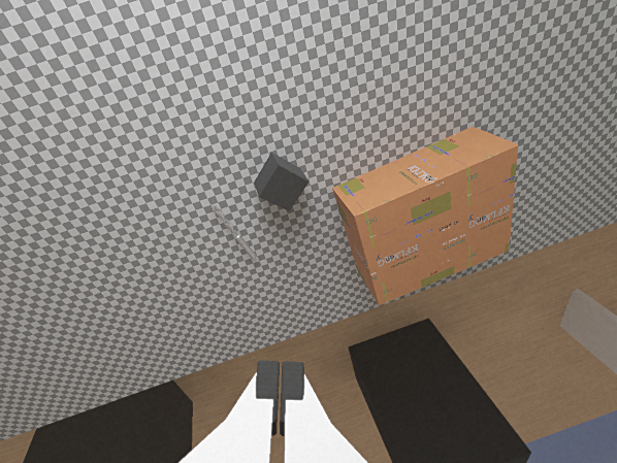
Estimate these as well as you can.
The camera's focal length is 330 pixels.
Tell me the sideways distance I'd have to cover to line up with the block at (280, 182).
left by 0.8 cm
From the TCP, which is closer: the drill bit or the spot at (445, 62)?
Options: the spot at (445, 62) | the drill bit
the drill bit
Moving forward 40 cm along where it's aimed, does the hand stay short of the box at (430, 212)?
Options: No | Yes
No
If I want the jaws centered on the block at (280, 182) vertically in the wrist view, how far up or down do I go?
up by 0.7 cm
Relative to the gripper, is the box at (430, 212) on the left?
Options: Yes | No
No
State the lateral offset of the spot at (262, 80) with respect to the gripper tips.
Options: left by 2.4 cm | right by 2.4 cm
left by 2.4 cm
